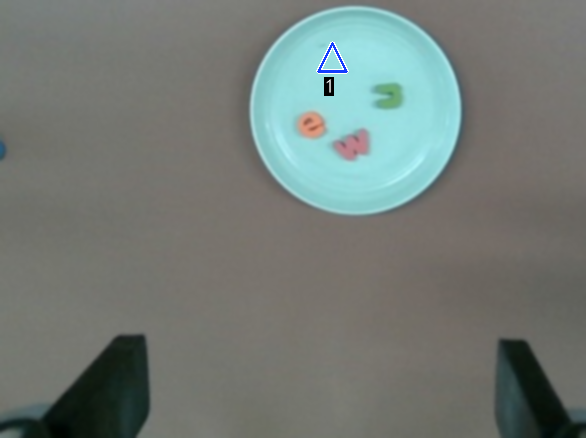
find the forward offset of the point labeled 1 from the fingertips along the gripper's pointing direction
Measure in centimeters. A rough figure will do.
around 42 centimetres
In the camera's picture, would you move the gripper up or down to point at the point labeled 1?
up
